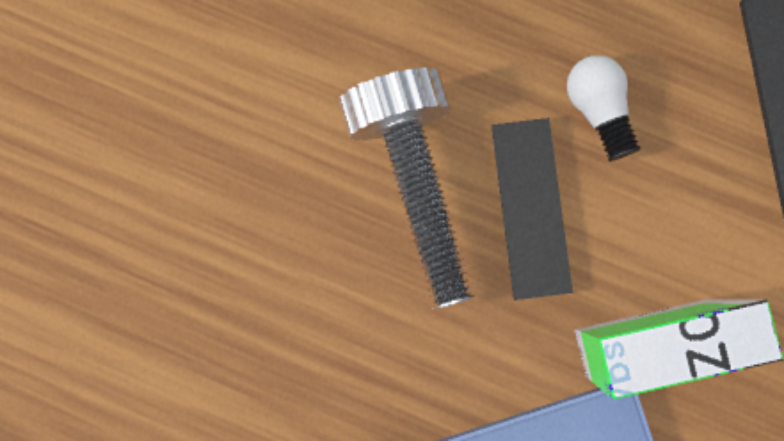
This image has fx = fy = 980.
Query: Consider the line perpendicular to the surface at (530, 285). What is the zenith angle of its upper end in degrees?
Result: 0
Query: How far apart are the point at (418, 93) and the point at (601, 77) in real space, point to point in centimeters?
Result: 8.4
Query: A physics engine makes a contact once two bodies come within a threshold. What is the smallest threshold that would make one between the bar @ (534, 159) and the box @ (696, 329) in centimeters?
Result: 1.7
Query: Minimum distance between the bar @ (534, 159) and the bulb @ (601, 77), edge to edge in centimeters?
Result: 1.3
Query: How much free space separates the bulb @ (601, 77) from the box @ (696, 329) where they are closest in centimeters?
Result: 7.2
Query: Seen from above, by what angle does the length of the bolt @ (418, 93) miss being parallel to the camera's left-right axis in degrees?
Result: 74
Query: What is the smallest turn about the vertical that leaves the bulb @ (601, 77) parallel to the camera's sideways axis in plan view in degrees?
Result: 70
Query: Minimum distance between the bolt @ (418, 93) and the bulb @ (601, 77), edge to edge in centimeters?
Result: 5.6
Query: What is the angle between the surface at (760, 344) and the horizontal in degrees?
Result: 0
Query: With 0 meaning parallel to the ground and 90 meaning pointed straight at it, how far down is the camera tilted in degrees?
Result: 83
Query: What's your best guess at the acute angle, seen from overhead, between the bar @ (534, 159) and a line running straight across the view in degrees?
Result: 83
